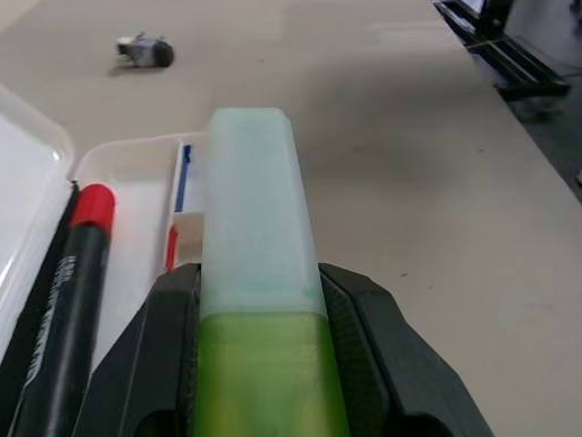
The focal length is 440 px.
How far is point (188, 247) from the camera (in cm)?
19.1
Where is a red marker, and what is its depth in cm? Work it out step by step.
Location: (60, 372)
Opposite edges: (39, 329), (94, 343)
Apparent span = √((94 - 39)² + (343 - 329)²) = 57 px
True span ≈ 2.0 cm
Depth = focal length · true span / apparent span = 440 · 2.0 / 57 = 15.4 cm
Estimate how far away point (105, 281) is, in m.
0.189
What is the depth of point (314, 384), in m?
0.073
